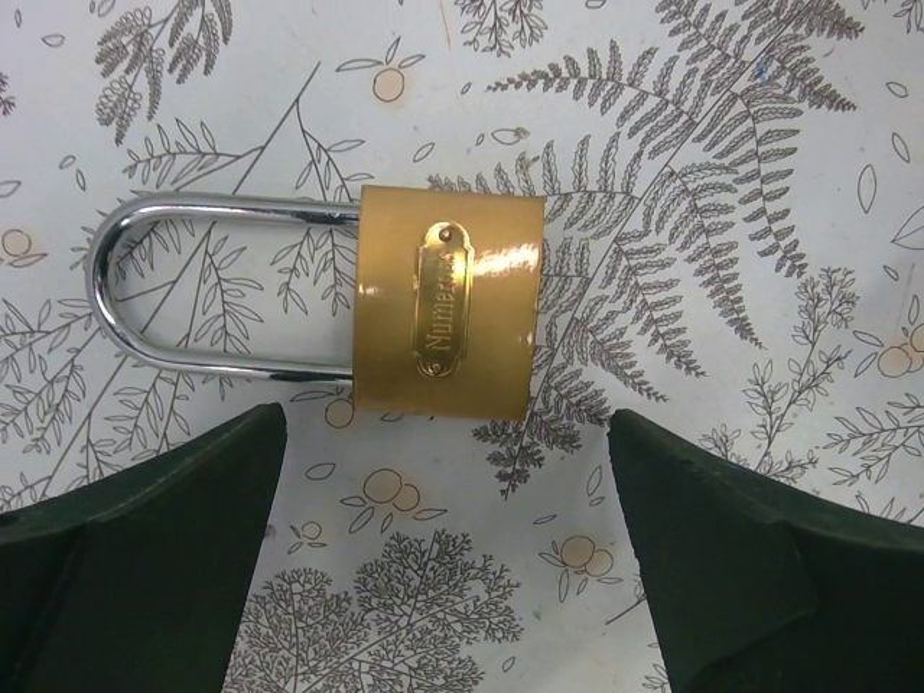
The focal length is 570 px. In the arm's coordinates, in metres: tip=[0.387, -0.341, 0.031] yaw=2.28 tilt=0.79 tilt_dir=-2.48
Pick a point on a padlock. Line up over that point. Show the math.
Padlock: pixel (448, 260)
Going straight down, the gripper lands at: (445, 420)
Error right in the image: about 0.000 m
Error up in the image: about 0.040 m
Image right, in the arm's axes = (cos(yaw), sin(yaw)) = (cos(2.28), sin(2.28)) = (-0.651, 0.759)
Image up, in the arm's axes = (-sin(yaw), cos(yaw)) = (-0.759, -0.651)
Move = error right * image right + error up * image up = 0.000 * (-0.651, 0.759) + 0.040 * (-0.759, -0.651) = (-0.030, -0.026) m
Goal = tip + move = (0.387, -0.341) + (-0.030, -0.026) = (0.357, -0.367) m
Length of the move = sqrt((-0.030)^2 + (-0.026)^2) = 0.040 m
Lined up to begin with (within 0.02 m)? 0.040 >= 0.02, so no
